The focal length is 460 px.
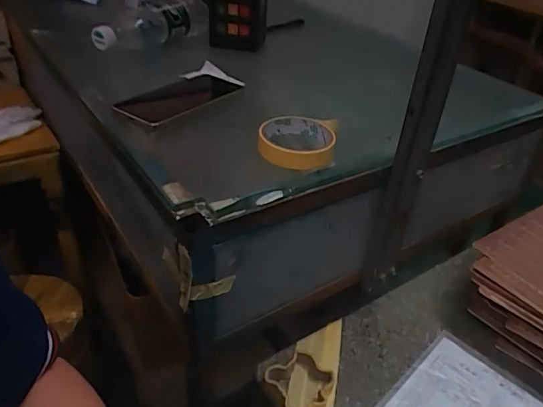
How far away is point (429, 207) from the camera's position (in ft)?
2.068

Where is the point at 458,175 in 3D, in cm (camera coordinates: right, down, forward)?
(26.6, -3.9, 63.2)

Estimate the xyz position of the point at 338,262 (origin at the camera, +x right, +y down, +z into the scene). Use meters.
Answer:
(0.084, 0.074, 0.569)

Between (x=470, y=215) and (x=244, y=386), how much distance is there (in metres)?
0.429

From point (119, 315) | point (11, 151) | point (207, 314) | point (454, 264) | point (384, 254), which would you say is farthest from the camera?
point (119, 315)

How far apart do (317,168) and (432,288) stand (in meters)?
0.337

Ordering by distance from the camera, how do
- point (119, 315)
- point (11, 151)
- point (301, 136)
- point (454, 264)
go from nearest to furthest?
point (301, 136) < point (454, 264) < point (11, 151) < point (119, 315)

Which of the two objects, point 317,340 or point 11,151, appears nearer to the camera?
point 317,340

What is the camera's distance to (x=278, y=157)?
1.576 feet

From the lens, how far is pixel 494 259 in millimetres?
586

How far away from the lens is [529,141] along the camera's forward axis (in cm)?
68.8

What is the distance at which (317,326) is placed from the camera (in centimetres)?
61.4

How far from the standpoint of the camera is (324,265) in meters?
0.557

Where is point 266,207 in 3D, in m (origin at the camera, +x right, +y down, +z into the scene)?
(-0.004, 0.004, 0.441)

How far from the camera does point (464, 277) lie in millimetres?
689

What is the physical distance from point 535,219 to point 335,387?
40.6cm

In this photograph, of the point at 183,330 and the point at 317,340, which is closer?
the point at 183,330

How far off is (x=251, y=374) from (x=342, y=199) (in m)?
0.247

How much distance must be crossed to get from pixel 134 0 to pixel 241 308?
2.188 feet

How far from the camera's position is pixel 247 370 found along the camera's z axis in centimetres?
55.8

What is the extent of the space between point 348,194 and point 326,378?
0.222m

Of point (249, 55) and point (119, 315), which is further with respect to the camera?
point (119, 315)

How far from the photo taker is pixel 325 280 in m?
0.573
